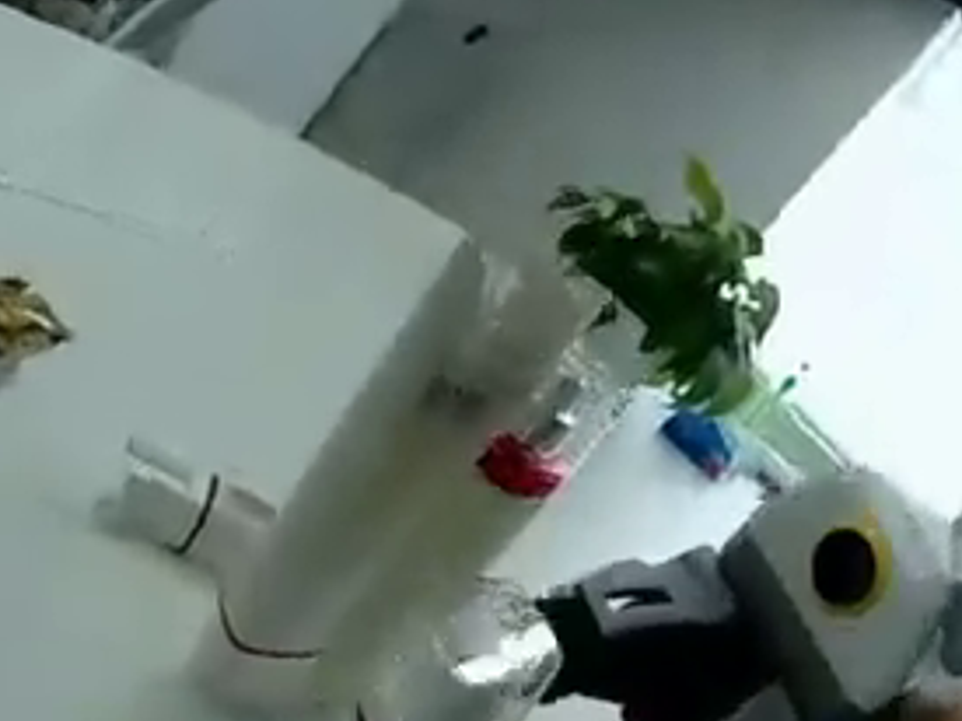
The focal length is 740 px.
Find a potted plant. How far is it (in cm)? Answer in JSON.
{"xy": [683, 278], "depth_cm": 97.2}
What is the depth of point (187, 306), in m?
0.450
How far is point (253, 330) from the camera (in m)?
0.490
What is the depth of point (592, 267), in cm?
103.0
